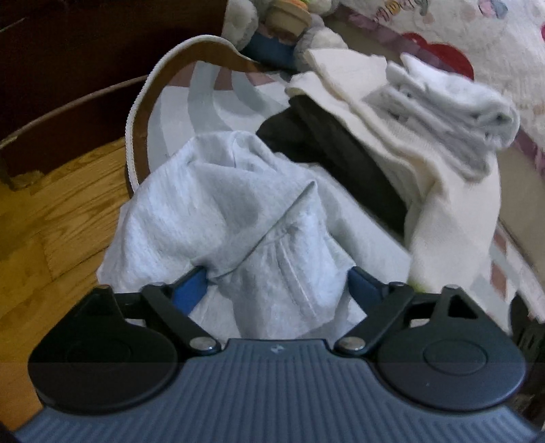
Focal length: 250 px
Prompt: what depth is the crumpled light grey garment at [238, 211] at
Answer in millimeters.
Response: 135

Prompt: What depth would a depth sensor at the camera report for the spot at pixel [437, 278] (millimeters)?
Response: 176

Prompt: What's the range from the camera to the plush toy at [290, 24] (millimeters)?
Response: 399

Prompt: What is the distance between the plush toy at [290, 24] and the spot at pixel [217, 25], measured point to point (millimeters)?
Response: 192

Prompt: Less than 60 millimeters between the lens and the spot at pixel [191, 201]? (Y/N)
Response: N

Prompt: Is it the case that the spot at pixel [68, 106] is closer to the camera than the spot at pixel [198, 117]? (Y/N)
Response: Y

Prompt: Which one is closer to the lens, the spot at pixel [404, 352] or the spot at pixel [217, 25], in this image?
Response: spot at pixel [404, 352]

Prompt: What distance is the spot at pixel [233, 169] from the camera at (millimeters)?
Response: 140

